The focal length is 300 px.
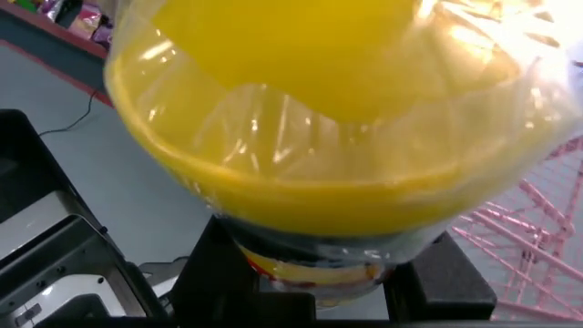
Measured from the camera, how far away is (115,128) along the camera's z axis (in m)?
1.374

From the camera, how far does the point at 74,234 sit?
0.383 m

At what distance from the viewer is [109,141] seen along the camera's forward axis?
1.355 metres

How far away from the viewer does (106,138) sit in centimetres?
136.2

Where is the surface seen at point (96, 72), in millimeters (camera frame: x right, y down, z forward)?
(-931, -451, 1443)

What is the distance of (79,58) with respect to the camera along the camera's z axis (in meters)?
1.481

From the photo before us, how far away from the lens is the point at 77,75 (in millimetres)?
1453

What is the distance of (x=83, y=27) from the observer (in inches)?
38.86

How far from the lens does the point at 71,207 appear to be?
39.8cm

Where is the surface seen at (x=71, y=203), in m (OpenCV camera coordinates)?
(-0.291, 0.052, 0.400)

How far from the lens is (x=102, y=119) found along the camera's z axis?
4.591ft
